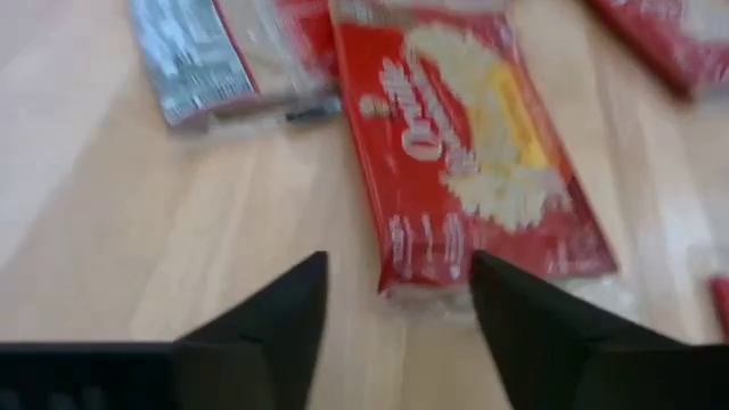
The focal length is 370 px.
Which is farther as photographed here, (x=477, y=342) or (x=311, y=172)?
(x=311, y=172)

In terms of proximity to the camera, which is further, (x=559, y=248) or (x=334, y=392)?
(x=559, y=248)

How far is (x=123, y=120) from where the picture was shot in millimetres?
157

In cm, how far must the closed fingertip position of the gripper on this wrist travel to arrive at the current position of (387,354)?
3.9

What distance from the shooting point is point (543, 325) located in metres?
0.069

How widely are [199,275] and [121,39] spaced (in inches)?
5.06

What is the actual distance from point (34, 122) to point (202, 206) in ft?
0.264

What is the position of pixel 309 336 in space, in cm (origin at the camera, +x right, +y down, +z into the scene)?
(-1.3, 2.9, 8.4)

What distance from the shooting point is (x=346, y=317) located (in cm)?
13.5

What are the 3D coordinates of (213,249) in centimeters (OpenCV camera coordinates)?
(-5.8, 1.6, 13.8)

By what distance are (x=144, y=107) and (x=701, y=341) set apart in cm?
25.6

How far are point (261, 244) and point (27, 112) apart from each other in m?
0.115

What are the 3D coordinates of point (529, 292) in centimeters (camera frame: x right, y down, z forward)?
(3.4, 1.7, 7.6)

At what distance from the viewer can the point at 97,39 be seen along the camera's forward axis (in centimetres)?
17.5

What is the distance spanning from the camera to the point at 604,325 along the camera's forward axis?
0.063 m

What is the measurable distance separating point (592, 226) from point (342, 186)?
109mm

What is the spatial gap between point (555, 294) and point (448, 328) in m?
0.069

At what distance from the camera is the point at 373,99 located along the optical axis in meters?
0.164

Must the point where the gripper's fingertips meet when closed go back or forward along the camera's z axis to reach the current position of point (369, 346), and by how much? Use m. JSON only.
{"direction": "forward", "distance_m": 0.022}

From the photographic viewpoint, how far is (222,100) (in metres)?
0.167

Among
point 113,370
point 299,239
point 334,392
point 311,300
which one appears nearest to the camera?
point 113,370

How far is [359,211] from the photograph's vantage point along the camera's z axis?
0.155m

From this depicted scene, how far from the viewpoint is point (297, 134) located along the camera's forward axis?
167 mm

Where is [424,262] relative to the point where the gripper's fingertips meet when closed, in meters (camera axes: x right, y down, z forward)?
(0.011, 0.001, 0.027)

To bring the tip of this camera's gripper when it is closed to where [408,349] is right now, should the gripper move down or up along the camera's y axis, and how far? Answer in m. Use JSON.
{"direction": "down", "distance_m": 0.032}

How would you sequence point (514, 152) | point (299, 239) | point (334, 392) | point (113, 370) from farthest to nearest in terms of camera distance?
point (514, 152), point (299, 239), point (334, 392), point (113, 370)

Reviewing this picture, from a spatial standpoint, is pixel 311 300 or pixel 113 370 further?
pixel 311 300
